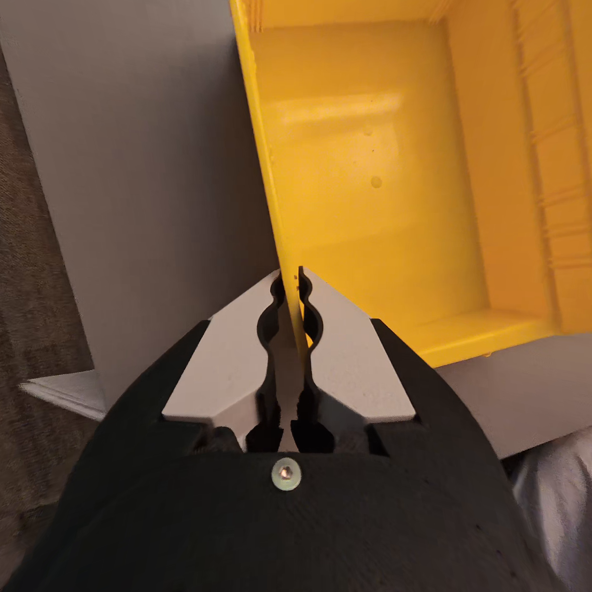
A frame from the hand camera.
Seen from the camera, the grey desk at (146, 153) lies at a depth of 19.4 cm.
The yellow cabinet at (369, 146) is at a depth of 21.7 cm.
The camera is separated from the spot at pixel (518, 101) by 19.0 cm.
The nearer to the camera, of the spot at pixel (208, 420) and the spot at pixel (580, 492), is the spot at pixel (208, 420).
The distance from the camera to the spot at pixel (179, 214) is 20.0 cm.
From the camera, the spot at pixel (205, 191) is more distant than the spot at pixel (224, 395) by 13.3 cm.
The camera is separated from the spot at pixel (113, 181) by 19.1 cm.
